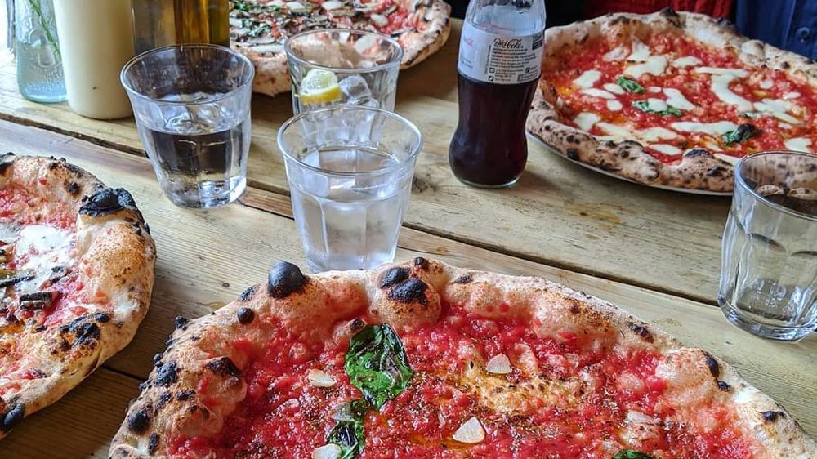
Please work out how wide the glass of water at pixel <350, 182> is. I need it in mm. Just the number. 72
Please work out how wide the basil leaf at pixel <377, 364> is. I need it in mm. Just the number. 32
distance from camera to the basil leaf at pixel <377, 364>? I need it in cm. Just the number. 63.3
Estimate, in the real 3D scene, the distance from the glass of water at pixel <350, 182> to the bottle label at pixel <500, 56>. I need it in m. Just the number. 0.135
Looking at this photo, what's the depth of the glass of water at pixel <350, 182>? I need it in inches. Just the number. 26.9
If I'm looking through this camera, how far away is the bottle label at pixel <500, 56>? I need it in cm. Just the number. 74.3
